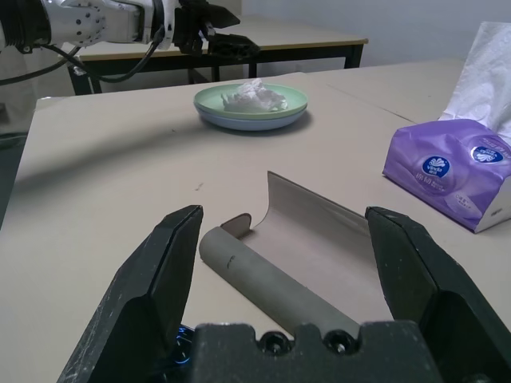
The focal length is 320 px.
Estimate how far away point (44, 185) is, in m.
0.339
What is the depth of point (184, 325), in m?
0.208
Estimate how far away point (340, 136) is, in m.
0.485
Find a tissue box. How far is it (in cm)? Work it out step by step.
Position in the image: (453, 163)
Endpoints: (433, 206), (483, 125)
Span in pixels = √((483 − 433)² + (206 − 125)²) = 95 px
Actual span ≈ 9.1 cm
Distance from the camera = focal length × actual span / span in pixels = 320 × 9.1 / 95 = 30.7 cm
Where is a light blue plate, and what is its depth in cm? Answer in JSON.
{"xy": [252, 125], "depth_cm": 46.5}
